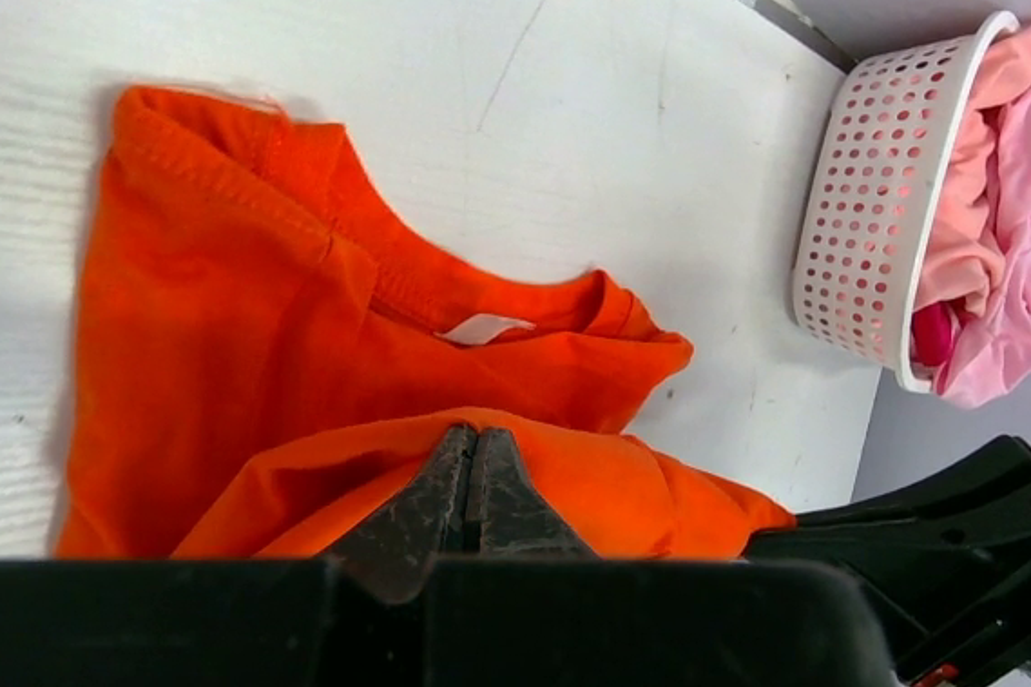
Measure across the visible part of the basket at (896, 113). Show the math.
Real span ≈ 19.5 cm
Opposite edges: (855, 353), (929, 44)
Apparent span = sqrt((929 - 855)^2 + (353 - 44)^2) = 318 px
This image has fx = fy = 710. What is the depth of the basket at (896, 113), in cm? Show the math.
Distance = focal length * real span / apparent span = 710 * 19.5 / 318 = 43.5 cm
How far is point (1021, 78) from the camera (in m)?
0.46
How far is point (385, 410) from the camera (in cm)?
25.0
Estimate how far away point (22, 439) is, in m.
0.19
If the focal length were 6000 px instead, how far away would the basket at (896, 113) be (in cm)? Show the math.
Distance = focal length * real span / apparent span = 6000 * 19.5 / 318 = 367.9 cm
